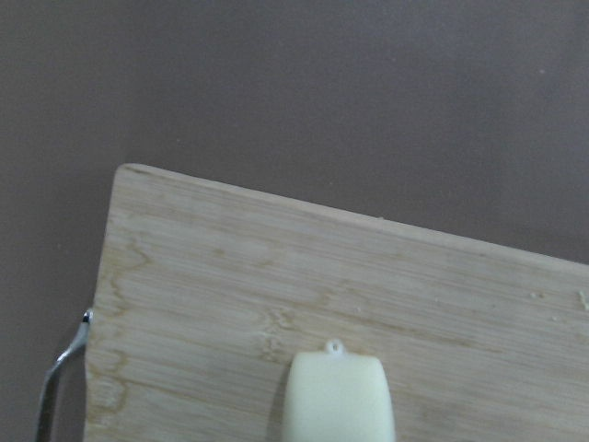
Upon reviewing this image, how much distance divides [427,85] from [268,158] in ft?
0.233

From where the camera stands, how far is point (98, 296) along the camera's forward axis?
168 millimetres

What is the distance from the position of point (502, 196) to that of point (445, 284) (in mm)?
46

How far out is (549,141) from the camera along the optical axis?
0.172m

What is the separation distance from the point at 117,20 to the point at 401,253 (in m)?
0.149

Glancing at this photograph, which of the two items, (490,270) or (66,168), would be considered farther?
(66,168)

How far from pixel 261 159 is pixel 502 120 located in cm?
9.9

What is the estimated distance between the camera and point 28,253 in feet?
0.615

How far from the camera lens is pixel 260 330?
166mm

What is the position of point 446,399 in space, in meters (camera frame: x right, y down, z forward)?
(0.059, 0.070, 0.165)

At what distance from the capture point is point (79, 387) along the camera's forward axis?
0.187 m

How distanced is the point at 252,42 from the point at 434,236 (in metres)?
0.106

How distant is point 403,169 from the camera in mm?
176

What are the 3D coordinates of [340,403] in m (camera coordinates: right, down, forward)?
(0.014, 0.059, 0.136)

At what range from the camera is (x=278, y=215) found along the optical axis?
0.532ft

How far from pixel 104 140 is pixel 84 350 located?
89 mm

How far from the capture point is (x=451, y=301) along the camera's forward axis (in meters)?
0.162

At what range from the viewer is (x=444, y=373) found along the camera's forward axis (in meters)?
0.164

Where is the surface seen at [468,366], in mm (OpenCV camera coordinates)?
(67, 57, 164)
